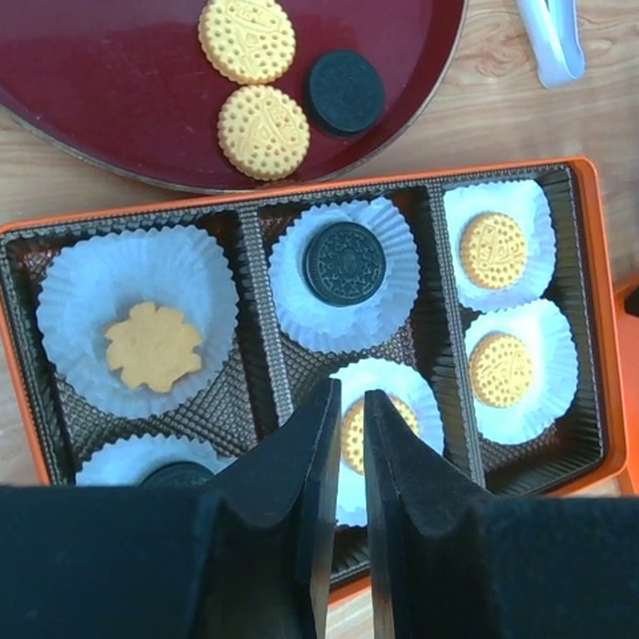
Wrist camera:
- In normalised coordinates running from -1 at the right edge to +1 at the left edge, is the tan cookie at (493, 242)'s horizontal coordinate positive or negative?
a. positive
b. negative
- b.
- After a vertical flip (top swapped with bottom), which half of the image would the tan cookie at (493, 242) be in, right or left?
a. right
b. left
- a.
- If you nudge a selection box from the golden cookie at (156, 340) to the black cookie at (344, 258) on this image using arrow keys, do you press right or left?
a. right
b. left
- a.
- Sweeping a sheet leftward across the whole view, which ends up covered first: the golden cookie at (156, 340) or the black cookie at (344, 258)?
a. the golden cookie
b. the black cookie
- b.
